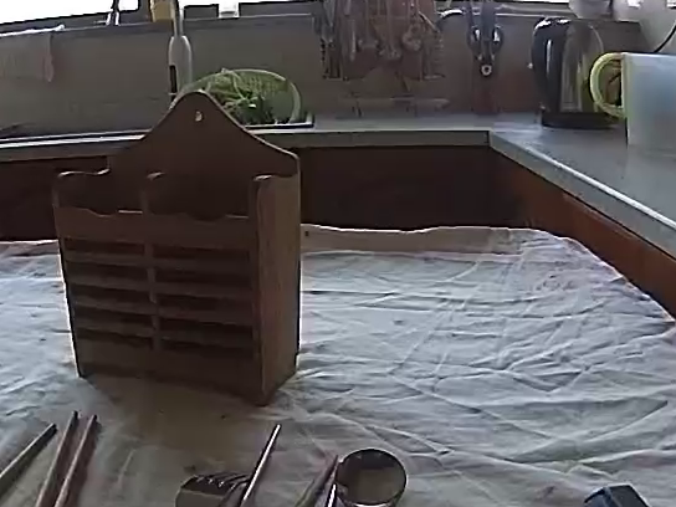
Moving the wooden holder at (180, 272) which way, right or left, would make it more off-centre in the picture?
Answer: left
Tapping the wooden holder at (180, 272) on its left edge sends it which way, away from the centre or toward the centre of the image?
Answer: toward the centre
